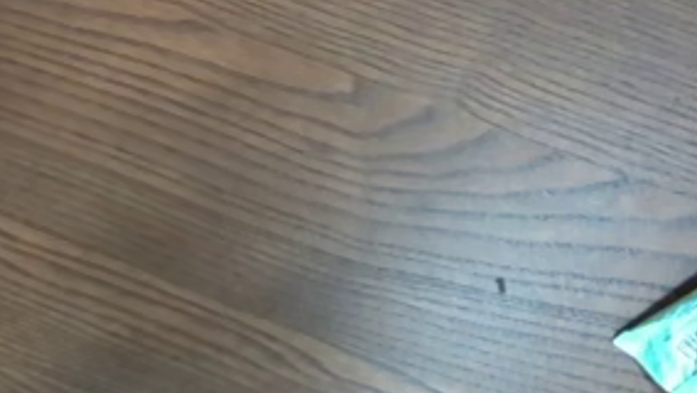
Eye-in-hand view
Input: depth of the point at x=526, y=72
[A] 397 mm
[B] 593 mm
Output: [A]
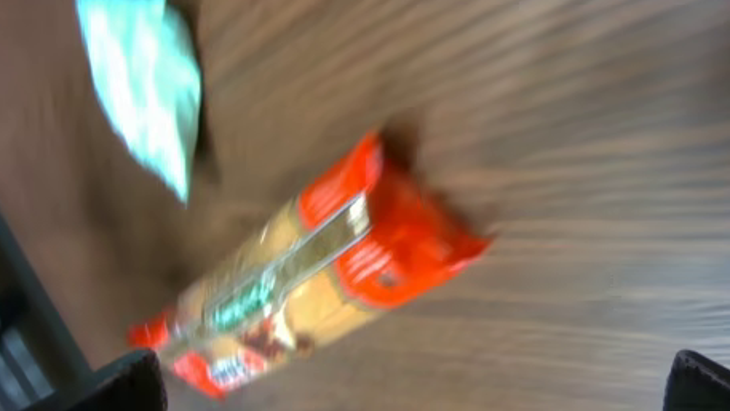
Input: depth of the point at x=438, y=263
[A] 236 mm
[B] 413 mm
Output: [A]
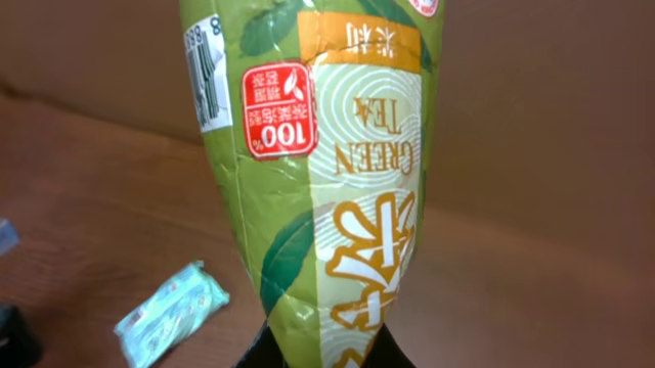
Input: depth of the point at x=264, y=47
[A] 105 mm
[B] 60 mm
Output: [B]
